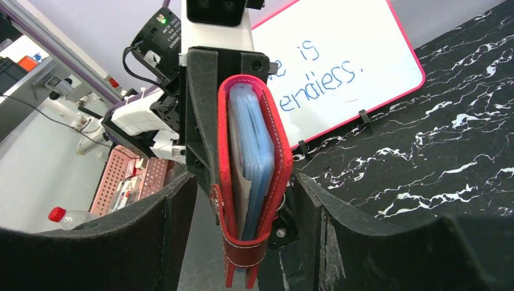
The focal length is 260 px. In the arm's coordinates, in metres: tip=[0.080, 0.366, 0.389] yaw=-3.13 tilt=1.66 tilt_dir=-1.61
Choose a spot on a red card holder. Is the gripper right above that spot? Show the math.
Red card holder: pixel (243, 251)
Spot straight below the gripper: below the picture
Error right in the picture ≈ 0.001 m
Error up in the picture ≈ -0.044 m (as if seen from straight overhead; perspective puts the point's pixel above the landing spot)
Picture right, in the arm's axes = (cos(yaw), sin(yaw)) = (cos(-3.13), sin(-3.13)) = (-1.000, -0.012)
Picture up, in the arm's axes = (-sin(yaw), cos(yaw)) = (0.012, -1.000)
Move = error right * picture right + error up * picture up = 0.001 * (-1.000, -0.012) + (-0.044) * (0.012, -1.000) = (-0.002, 0.044) m
New position = tip + move = (0.080, 0.366) + (-0.002, 0.044) = (0.078, 0.410) m
Length of the move = sqrt((-0.002)^2 + 0.044^2) = 0.044 m
Lined up (within 0.02 m)? 0.044 >= 0.02, so no
